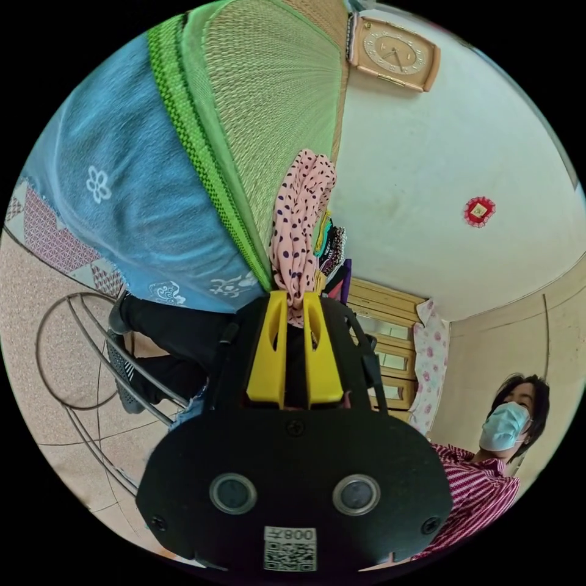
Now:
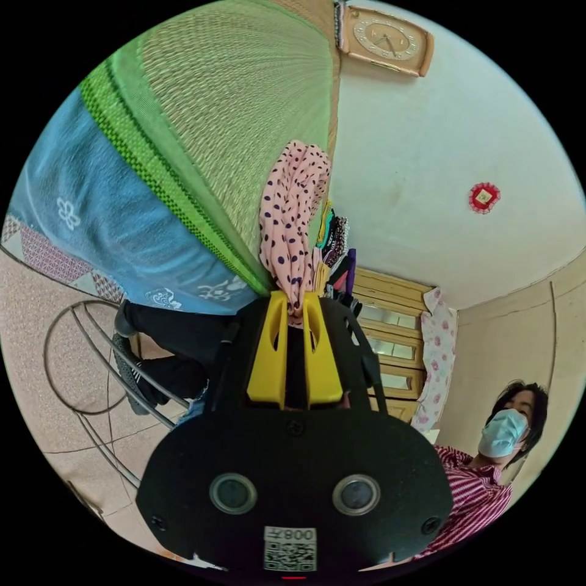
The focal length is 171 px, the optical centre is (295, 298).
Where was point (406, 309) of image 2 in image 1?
[399, 320]
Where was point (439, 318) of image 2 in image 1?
[431, 330]
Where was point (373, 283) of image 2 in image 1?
[367, 293]
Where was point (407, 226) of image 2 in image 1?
[403, 238]
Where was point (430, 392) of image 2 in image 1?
[421, 403]
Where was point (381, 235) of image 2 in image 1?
[377, 246]
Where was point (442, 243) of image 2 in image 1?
[437, 256]
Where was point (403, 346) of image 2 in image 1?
[395, 356]
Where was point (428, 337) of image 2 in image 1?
[421, 348]
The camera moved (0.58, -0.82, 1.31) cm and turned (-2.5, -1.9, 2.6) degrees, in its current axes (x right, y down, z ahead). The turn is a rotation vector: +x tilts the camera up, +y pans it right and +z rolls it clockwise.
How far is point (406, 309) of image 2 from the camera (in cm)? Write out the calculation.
Same point in image 1: (399, 320)
Lens distortion: too large to triangulate
Estimated depth ≈ 222.0 cm
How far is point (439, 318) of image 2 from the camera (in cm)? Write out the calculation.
Same point in image 1: (431, 330)
Lens distortion: too large to triangulate
Estimated depth ≈ 210.4 cm
